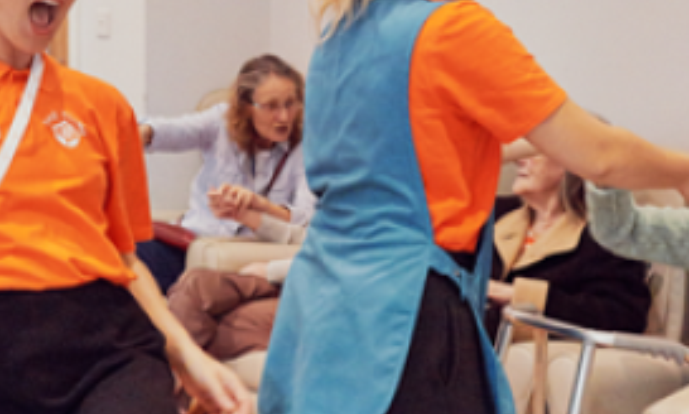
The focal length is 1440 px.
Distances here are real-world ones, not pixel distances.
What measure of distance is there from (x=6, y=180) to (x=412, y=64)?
529 millimetres

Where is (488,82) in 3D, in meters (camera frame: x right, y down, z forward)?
(0.17, -0.15, 1.76)

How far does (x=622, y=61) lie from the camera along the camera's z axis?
12.6ft

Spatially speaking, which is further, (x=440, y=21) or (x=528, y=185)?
(x=528, y=185)

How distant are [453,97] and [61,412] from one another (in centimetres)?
62

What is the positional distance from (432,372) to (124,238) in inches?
18.5

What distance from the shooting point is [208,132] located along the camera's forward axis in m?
4.35

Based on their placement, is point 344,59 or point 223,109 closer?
point 344,59

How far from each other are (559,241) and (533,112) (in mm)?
1538

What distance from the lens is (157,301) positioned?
1.98m

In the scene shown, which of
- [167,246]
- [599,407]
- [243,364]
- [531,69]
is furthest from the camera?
[167,246]

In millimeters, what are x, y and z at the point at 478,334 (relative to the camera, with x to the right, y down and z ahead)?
(174, 167, 1896)

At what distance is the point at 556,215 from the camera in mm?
3370

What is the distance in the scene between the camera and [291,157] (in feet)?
13.7

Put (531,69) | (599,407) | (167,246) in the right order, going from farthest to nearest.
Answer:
(167,246) > (599,407) > (531,69)

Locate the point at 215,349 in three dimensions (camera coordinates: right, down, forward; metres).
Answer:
(-0.33, 0.37, 3.70)

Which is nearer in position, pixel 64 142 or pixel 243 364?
pixel 64 142

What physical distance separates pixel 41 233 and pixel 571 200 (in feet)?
5.74

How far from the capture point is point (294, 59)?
5.10m

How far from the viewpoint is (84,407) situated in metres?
1.78

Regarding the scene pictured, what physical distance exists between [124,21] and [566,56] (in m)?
1.84

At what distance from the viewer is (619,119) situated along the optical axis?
3.87m

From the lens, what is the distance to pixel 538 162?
3.34 m
